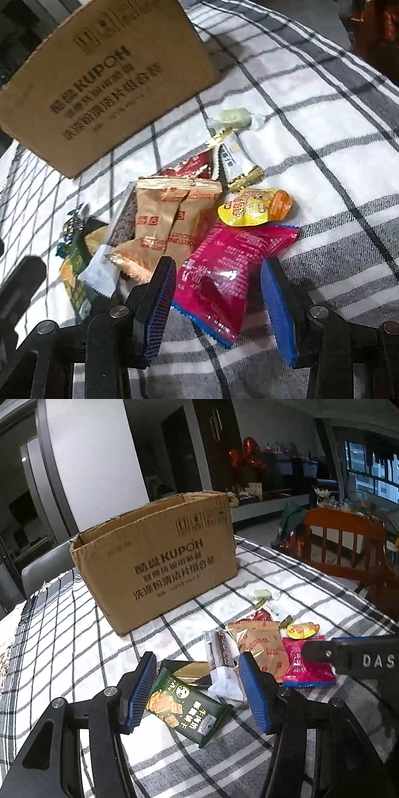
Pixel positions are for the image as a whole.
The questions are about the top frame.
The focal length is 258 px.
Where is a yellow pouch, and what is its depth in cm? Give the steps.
Pixel: (252, 209)
Endpoints: (217, 208), (291, 206)
Size in the image = √((291 − 217)² + (208 − 206)²) = 74 px
Physical size ≈ 4.8 cm
Depth = focal length × physical size / size in the image = 258 × 4.8 / 74 = 16.7 cm
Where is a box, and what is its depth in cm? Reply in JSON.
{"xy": [115, 82], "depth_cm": 22.3}
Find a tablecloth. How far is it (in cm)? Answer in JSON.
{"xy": [381, 164], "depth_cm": 14.6}
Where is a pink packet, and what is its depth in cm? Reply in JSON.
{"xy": [227, 274], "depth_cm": 13.2}
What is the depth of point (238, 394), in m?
0.12
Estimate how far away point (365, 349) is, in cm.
6.3
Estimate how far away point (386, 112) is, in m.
0.16
